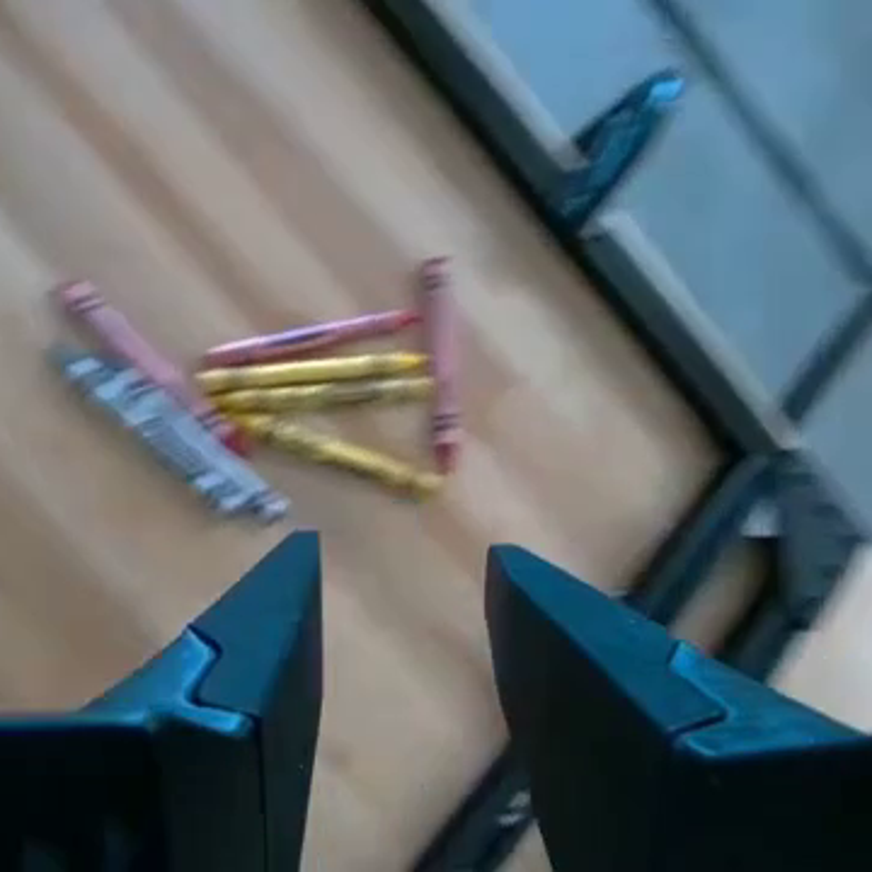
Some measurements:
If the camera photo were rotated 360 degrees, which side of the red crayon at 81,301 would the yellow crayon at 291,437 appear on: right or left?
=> right
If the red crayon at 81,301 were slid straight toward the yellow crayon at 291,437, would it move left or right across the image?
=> right
